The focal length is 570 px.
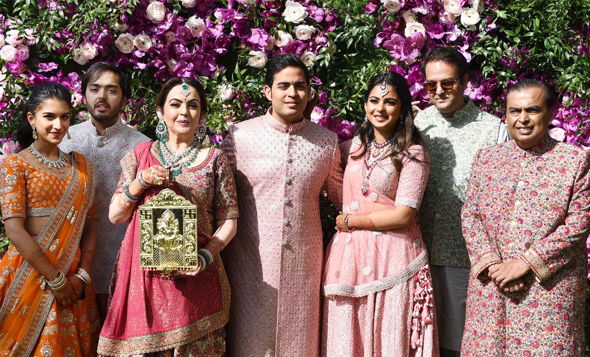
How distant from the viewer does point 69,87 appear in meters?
4.57

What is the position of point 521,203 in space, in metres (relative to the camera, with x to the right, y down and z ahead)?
(1.25, 0.14, 3.14)

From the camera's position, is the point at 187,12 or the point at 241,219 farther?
the point at 187,12

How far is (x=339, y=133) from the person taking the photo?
448 cm

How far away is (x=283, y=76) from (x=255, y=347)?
66.9 inches

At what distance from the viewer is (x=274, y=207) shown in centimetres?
355

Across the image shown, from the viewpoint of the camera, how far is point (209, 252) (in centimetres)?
319

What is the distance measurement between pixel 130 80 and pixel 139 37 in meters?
0.36

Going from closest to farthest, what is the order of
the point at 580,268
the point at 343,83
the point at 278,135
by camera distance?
the point at 580,268, the point at 278,135, the point at 343,83

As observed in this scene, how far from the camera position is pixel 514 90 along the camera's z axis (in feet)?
10.6

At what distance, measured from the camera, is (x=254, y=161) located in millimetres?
3611

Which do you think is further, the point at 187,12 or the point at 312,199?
the point at 187,12

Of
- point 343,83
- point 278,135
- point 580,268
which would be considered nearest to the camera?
point 580,268

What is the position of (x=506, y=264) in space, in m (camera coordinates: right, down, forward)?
(1.14, 0.47, 3.07)

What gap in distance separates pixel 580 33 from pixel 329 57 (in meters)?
1.86

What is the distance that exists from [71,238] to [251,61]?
1927mm

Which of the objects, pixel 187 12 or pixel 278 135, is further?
pixel 187 12

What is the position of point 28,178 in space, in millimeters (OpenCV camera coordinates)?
(-1613, -3, 3408)

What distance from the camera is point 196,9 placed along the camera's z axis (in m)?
4.72

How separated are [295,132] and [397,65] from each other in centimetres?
122

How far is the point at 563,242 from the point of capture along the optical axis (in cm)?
297

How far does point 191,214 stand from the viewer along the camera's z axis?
3055 mm

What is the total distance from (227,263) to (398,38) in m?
2.13
